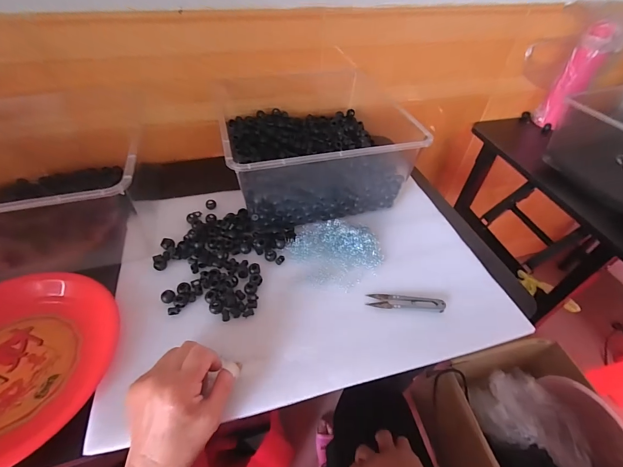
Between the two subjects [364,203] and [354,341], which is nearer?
[354,341]

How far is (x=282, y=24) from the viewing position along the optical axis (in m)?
0.565

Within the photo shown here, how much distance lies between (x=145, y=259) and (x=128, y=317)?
0.096m

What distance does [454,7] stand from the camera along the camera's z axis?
667 mm

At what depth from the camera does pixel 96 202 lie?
515mm

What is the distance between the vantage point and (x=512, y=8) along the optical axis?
66.3cm

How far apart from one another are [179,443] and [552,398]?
61.2 cm

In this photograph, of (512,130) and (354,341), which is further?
(512,130)

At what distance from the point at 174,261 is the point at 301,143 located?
13.11 inches

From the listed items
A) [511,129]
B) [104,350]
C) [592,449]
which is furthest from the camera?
[511,129]

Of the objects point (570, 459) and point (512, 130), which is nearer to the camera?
point (570, 459)

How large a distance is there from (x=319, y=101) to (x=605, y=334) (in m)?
1.345

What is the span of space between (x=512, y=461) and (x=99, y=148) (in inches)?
42.20

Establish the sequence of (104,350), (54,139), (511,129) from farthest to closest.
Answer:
(511,129) > (54,139) > (104,350)

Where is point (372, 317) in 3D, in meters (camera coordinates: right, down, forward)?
(0.080, 0.110, 0.416)

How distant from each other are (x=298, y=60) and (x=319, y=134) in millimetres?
143

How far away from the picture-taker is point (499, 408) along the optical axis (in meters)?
0.551

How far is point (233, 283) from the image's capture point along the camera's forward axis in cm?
43.6

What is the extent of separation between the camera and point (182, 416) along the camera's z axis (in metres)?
0.279

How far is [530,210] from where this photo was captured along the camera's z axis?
3.973 ft

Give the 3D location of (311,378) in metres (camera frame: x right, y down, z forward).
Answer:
(0.000, 0.168, 0.367)

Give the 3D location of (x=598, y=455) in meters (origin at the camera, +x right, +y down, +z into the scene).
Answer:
(0.444, 0.344, 0.490)

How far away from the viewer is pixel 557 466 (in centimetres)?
50.8
